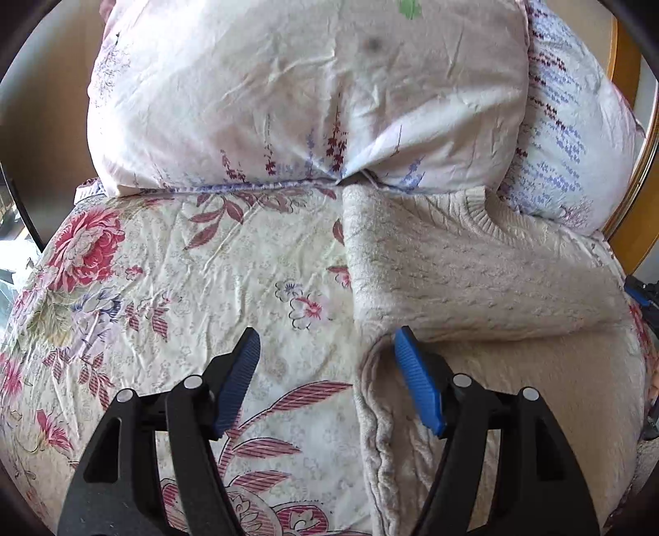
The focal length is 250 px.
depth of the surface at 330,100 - 17 cm.
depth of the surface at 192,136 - 17 cm.
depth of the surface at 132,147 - 17 cm.
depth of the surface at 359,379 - 12 cm.
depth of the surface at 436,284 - 18 cm.
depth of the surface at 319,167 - 23 cm.
